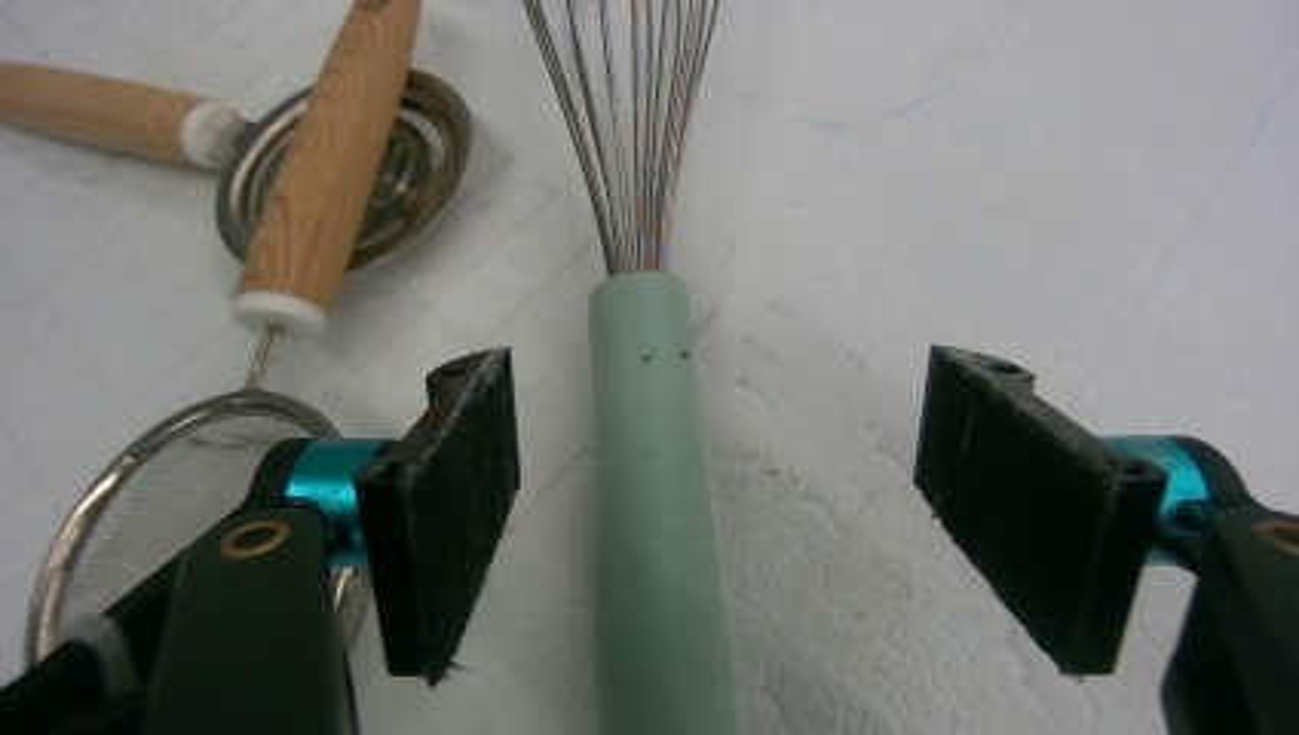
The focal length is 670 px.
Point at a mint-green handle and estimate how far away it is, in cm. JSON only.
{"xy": [660, 610], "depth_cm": 11.4}
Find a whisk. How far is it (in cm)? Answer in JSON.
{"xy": [629, 90], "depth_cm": 19.7}
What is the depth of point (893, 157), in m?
0.175
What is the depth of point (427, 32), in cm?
21.8
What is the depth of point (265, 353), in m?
0.144
